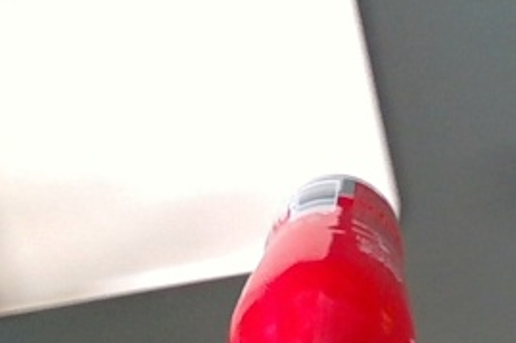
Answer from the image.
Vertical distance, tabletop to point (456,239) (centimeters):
0.0
